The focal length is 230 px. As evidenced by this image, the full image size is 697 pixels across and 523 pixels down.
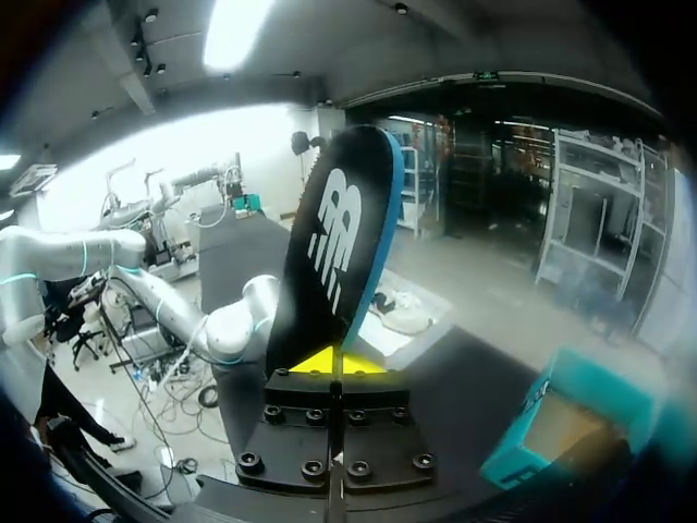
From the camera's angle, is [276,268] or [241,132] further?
[241,132]

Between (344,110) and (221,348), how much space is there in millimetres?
5847

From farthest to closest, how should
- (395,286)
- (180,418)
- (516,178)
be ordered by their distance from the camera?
(516,178), (180,418), (395,286)

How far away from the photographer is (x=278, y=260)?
119.4cm

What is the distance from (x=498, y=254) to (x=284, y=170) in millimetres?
4286

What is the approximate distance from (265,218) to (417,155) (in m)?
2.331

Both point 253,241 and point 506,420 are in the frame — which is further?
point 253,241

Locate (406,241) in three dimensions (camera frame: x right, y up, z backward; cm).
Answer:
(103.5, 36.2, -352.4)

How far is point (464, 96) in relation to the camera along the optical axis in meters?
2.699

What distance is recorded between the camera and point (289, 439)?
5.6 centimetres

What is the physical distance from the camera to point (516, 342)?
1437 millimetres

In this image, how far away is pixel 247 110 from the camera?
3535 millimetres

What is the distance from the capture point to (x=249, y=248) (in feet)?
4.602

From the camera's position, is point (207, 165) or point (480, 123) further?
point (480, 123)

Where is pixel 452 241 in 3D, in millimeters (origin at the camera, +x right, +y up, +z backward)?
(1790, 368, -3385)

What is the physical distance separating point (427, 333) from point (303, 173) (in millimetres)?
4825

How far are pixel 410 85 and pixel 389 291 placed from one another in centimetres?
404.2

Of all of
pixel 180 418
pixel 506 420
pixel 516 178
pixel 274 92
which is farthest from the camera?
pixel 274 92

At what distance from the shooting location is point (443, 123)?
2688 millimetres

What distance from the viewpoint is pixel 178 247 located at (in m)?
3.400

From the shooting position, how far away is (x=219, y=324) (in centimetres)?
40.3

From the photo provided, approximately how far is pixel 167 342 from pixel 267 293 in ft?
5.440

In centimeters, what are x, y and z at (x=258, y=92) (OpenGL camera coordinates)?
(-167.0, 348.6, -347.7)
